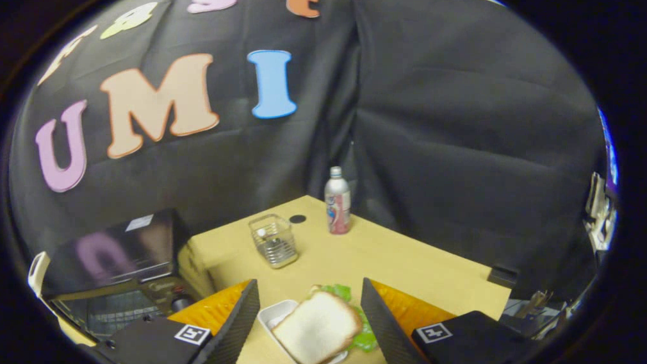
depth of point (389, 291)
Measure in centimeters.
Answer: 11
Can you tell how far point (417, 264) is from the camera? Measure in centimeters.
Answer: 37
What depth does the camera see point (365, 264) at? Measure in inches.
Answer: 16
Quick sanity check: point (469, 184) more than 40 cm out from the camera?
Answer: yes
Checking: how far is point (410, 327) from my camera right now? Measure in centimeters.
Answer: 7
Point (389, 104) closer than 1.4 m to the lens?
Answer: yes
